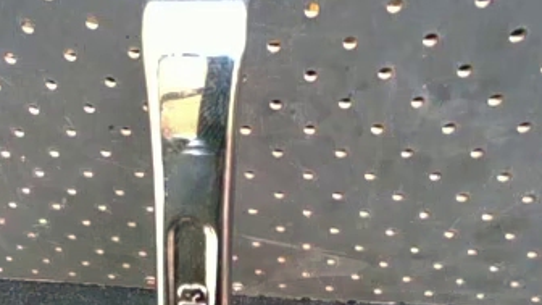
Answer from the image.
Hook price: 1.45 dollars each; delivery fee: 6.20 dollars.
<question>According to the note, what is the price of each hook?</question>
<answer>1.45 dollars</answer>
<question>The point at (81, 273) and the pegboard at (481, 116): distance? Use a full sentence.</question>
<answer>Taking depth into account, the point at (81, 273) and the pegboard at (481, 116) are 9.3 inches apart.</answer>
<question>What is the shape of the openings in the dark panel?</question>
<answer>Round</answer>
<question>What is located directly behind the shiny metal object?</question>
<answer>A dark perforated panel</answer>
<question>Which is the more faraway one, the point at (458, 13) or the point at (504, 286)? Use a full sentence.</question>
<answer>Between the point at (458, 13) and the point at (504, 286), the greater distance from the camera belongs to the point at (504, 286).</answer>
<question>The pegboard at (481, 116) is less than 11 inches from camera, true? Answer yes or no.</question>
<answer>yes</answer>
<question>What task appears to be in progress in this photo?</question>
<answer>A shiny metal tool appears to be held up or hung in front of a perforated panel.</answer>
